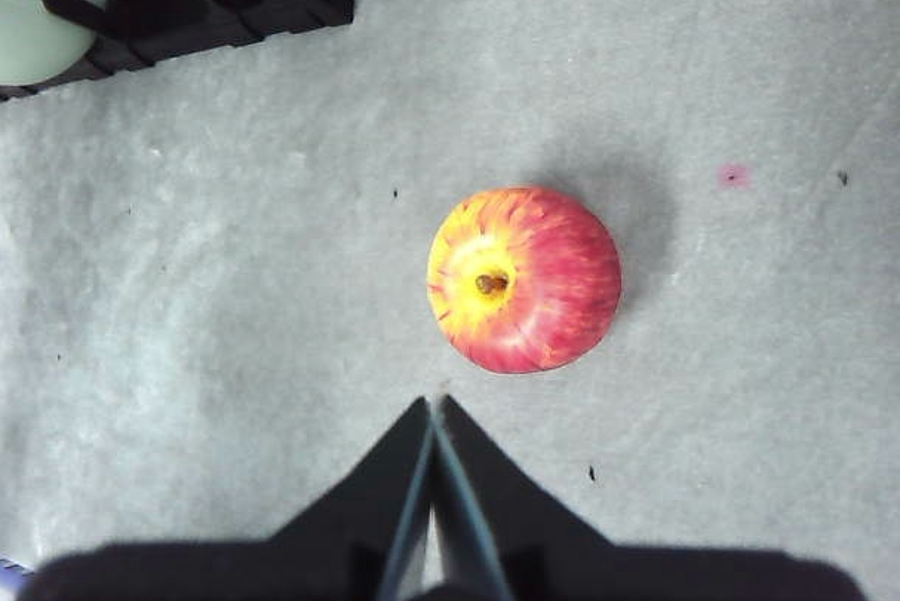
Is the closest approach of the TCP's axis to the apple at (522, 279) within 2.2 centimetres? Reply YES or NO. NO
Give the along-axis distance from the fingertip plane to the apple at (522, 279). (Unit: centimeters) 10.6 centimetres
